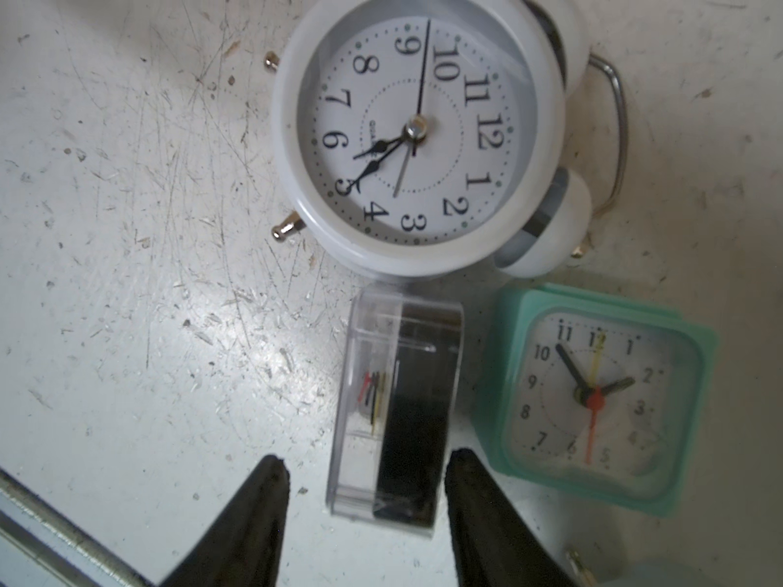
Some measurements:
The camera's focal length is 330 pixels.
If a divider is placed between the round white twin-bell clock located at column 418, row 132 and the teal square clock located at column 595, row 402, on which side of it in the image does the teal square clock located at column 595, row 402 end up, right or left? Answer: Right
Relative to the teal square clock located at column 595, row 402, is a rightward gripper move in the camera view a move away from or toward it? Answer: Toward
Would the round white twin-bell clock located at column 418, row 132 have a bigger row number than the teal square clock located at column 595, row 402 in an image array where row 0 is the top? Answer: No
